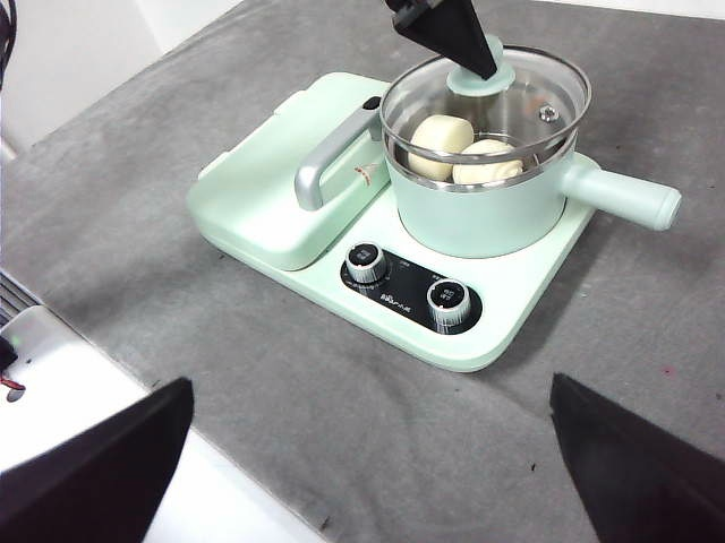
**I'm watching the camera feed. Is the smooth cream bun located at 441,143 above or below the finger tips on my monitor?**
In the photo, the smooth cream bun located at 441,143 is above the finger tips.

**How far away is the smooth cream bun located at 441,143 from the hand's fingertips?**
0.348 m away.

